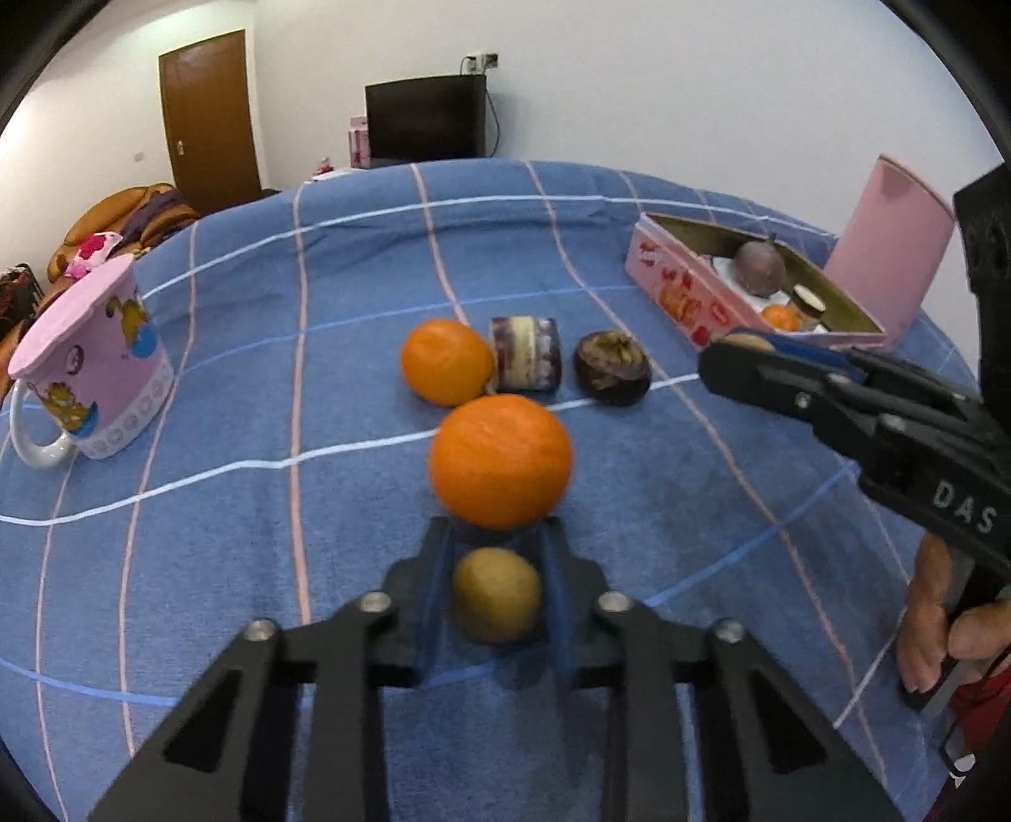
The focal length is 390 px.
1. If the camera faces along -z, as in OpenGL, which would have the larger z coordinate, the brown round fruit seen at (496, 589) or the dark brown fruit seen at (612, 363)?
The brown round fruit.
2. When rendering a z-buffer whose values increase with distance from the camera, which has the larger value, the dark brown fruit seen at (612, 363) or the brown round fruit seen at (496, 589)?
The dark brown fruit.
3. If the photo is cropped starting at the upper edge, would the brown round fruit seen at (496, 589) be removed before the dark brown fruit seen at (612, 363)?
No.
